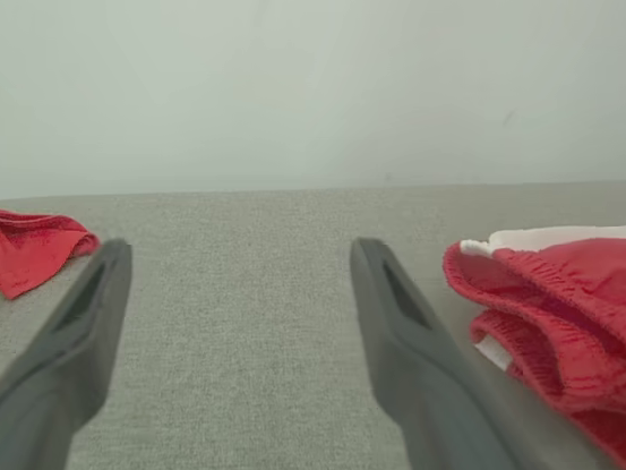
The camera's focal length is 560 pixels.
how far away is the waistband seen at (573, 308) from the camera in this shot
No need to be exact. Looks like 25 centimeters.
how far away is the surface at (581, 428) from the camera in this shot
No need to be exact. Looks like 24 centimeters.
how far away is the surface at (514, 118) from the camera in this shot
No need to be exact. Looks like 63 centimeters.
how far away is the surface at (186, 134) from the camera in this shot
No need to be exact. Looks like 60 centimeters.
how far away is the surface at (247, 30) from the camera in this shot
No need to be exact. Looks like 55 centimeters.
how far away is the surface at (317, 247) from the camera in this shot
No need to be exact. Looks like 36 centimeters.
